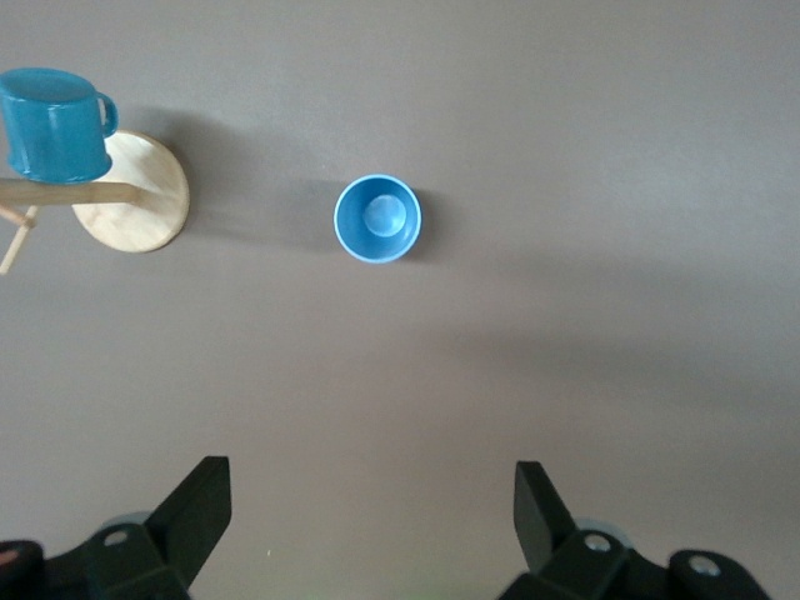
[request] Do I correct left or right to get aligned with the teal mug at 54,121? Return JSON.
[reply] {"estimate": "left"}
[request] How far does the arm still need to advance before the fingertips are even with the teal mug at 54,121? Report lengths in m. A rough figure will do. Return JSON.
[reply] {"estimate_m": 0.22}
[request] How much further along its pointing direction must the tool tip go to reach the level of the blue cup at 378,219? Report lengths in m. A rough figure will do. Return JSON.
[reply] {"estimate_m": 0.38}
